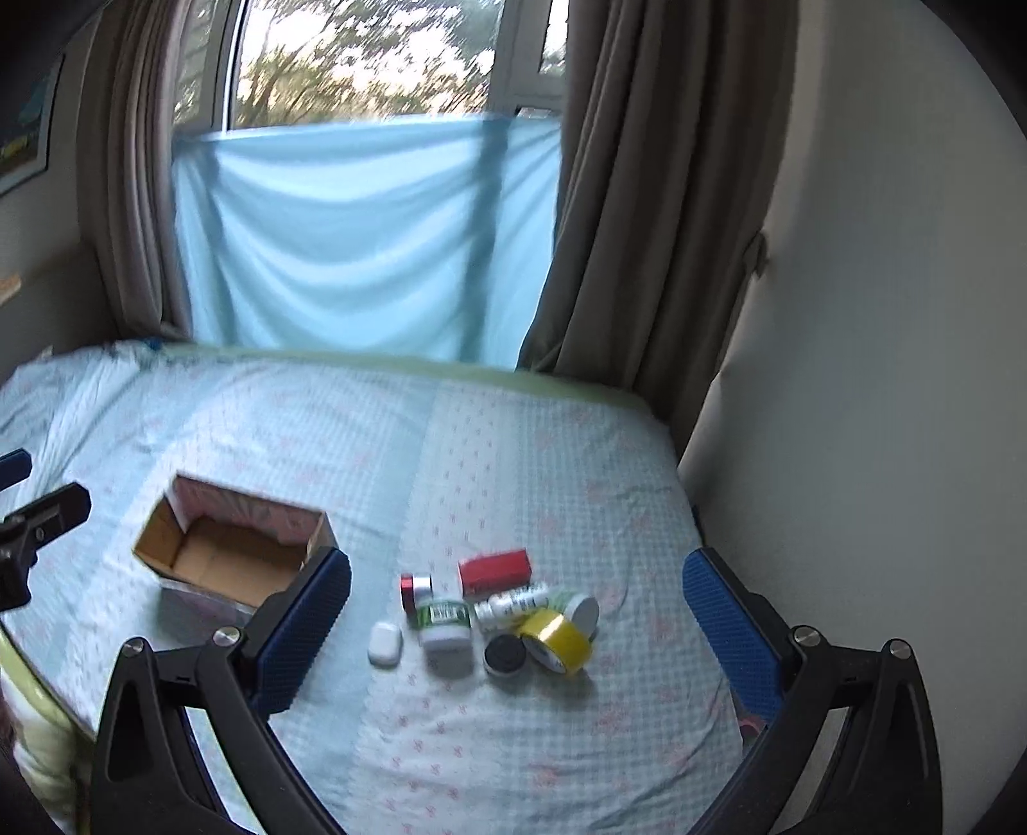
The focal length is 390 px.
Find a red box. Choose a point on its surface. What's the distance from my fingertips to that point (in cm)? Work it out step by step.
Where the fingertips would meet: pixel (516, 548), depth ≈ 12.9 cm
Red box: pixel (495, 570), depth ≈ 52.1 cm
Forward = object depth - fingertip depth = 52.1 - 12.9 = 39.2 cm
Right of the fingertips ≈ -2.6 cm
Down from the fingertips ≈ 14.3 cm
Total distance = √(forward² + right² + down²) = √(39.2² + (-2.6)² + 14.3²) = 41.8 cm
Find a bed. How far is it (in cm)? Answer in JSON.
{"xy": [450, 450], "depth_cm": 72.2}
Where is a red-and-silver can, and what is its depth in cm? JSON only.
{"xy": [416, 588], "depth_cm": 47.6}
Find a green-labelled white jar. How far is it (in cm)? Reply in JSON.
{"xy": [445, 624], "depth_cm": 43.5}
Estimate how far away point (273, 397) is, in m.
0.765
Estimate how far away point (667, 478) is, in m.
0.747
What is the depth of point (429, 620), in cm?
43.8
